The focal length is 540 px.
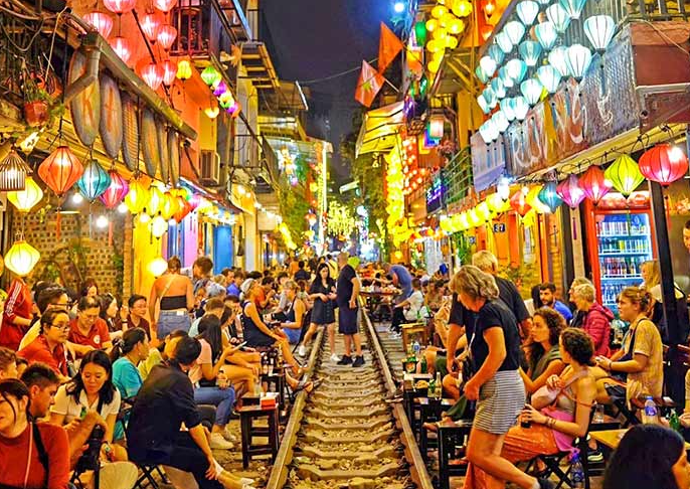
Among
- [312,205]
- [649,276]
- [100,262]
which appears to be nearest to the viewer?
[649,276]

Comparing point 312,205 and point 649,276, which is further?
point 312,205

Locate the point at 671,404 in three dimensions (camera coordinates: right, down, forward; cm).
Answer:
(313, 154, 513)

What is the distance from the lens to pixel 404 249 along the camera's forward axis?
4640 cm

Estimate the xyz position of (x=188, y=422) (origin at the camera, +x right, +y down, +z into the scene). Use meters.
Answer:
(-1.38, 1.56, 4.72)

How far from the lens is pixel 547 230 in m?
14.3

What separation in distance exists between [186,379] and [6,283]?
25.7 feet

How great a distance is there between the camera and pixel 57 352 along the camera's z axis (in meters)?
5.68

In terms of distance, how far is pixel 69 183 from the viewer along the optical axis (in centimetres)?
723

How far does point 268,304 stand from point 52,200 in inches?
256

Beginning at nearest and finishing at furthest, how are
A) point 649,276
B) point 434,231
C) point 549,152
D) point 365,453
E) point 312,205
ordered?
1. point 365,453
2. point 649,276
3. point 549,152
4. point 434,231
5. point 312,205

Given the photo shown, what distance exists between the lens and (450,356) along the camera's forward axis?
6.58 meters

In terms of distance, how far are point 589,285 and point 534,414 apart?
3.73 meters

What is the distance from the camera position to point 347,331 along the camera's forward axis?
1174 cm

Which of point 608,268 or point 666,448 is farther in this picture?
point 608,268

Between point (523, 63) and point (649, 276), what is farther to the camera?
point (523, 63)

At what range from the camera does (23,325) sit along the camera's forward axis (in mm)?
6715

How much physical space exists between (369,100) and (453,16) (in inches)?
456

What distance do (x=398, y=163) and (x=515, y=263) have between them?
1982 cm

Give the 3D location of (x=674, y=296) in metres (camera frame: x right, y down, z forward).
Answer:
(4.82, 0.76, 7.85)

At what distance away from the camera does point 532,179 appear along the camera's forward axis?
12099mm

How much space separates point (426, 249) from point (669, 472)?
115 ft

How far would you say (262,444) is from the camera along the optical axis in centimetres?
691
